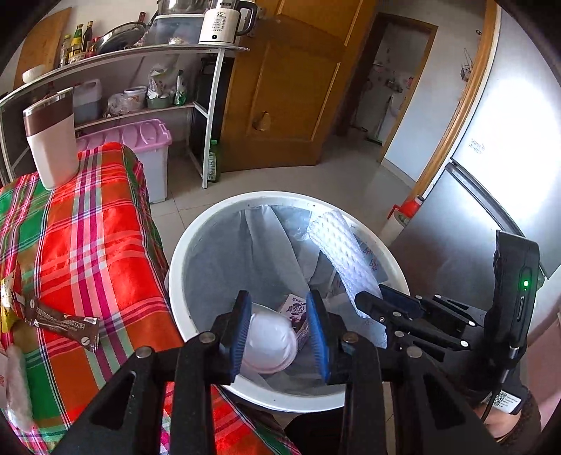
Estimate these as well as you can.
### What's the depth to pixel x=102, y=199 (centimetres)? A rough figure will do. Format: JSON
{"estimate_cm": 19}

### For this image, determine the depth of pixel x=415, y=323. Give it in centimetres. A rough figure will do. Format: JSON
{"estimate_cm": 12}

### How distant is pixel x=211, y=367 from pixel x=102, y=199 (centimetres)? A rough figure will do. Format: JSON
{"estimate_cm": 24}

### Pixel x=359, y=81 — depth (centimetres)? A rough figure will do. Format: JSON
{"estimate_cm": 208}

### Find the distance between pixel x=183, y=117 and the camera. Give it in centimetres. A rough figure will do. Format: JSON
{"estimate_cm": 103}

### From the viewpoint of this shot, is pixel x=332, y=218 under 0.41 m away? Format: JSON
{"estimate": true}

